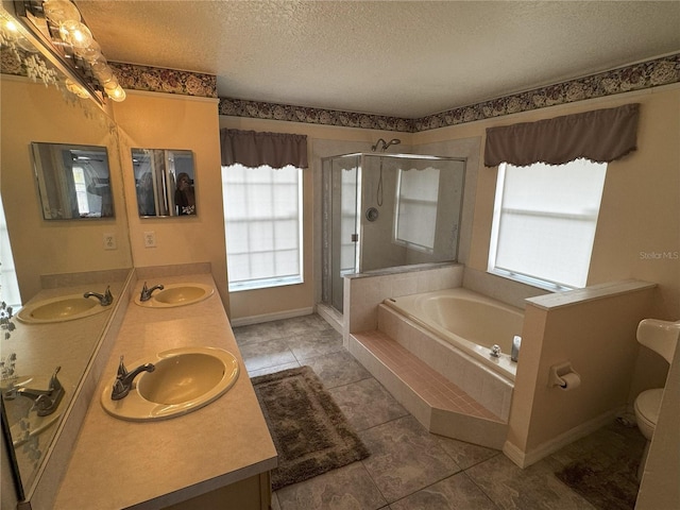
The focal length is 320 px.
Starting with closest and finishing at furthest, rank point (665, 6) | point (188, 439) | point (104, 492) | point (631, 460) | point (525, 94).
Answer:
point (104, 492), point (188, 439), point (665, 6), point (631, 460), point (525, 94)

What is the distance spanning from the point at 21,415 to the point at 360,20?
192 cm

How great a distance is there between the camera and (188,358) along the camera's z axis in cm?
139

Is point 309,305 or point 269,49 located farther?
point 309,305

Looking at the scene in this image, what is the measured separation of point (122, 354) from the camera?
1.39 m

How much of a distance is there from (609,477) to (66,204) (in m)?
2.93

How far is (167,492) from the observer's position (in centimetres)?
79

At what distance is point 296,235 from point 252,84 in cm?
157

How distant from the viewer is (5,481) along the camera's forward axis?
1.96 ft

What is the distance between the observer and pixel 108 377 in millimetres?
1222

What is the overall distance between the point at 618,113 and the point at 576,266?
3.55 ft

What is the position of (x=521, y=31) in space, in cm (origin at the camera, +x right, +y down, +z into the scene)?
(94, -117, 168)

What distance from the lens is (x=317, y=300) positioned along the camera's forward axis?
12.8 feet

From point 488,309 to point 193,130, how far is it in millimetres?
2916

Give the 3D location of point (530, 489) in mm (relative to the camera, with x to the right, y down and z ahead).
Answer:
(1012, 1243, 1706)

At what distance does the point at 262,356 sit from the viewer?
2.98 metres

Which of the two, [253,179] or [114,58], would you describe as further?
[253,179]

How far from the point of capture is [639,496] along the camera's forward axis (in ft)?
2.27

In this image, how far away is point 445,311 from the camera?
123 inches

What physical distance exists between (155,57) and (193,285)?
1502 mm

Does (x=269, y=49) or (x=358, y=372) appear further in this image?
(x=358, y=372)

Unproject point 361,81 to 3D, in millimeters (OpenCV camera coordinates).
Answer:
(170, -1359, 2516)

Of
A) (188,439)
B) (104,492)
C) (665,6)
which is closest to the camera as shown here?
(104,492)
